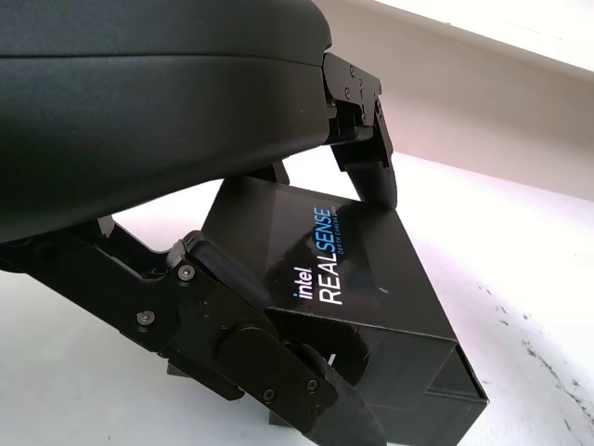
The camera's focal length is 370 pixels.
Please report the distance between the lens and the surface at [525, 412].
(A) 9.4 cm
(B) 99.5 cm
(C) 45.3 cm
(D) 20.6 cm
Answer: D
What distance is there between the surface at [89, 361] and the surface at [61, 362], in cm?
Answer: 1.0 cm
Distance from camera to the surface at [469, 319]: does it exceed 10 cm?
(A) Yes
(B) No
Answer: A
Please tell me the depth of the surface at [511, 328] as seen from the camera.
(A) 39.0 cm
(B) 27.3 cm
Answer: B
